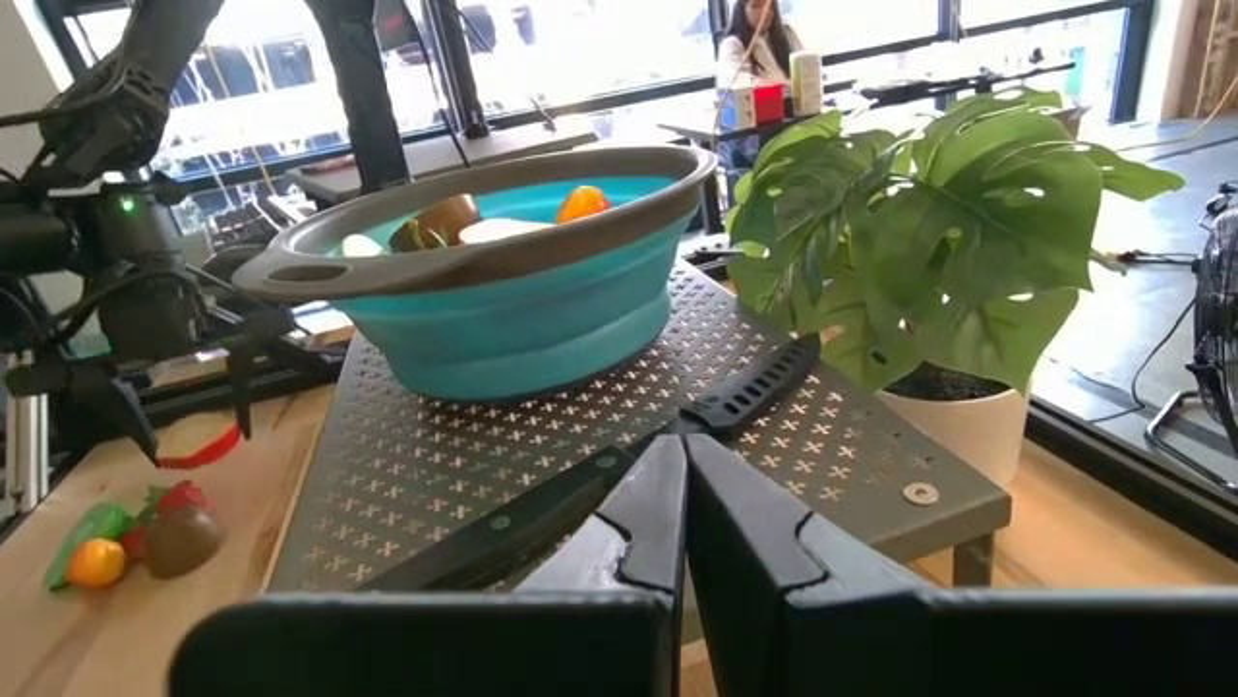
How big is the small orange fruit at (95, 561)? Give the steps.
Real size ≈ 3.1 cm
Edges: (95, 539), (95, 587)
Apparent size = 587 − 539 = 48 px
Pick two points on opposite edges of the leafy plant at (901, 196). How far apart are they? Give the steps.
Real size ≈ 15.1 cm
Edges: (800, 124), (1067, 315)
Apparent size = √((1067 − 800)² + (315 − 124)²) = 328 px
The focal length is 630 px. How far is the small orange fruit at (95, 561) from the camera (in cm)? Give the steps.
Distance = focal length × real size ÷ apparent size = 630 × 3.1 ÷ 48 = 40.7 cm
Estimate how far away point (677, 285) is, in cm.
37.4
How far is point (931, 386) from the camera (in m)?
0.322
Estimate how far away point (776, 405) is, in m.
0.241
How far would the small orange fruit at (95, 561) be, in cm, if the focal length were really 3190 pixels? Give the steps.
Distance = focal length × real size ÷ apparent size = 3190 × 3.1 ÷ 48 = 206.0 cm
